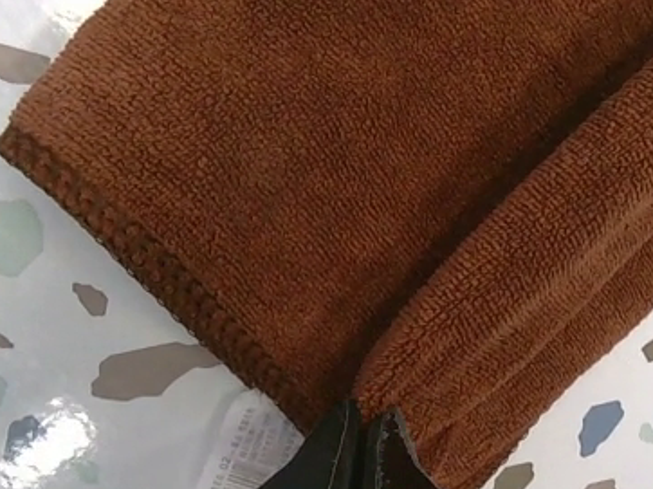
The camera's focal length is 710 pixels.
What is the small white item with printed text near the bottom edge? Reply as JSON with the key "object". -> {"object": "label"}
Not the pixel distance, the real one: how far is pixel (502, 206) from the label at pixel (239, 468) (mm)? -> 89mm
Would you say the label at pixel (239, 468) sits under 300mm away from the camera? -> yes
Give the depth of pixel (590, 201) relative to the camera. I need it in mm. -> 147mm
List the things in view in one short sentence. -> A brown cloth, a white label with printed text, dark gripper tips and a speckled white surface are in view.
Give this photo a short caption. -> Brown cloth held by a gripper
